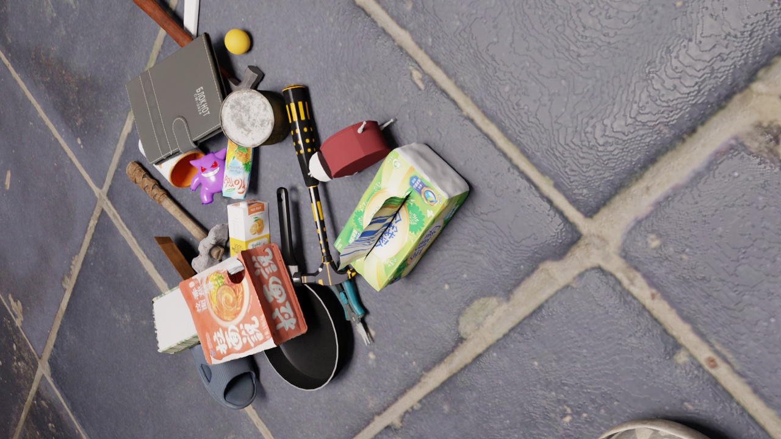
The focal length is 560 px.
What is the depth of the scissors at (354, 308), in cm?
92.1
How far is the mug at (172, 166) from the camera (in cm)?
105.0
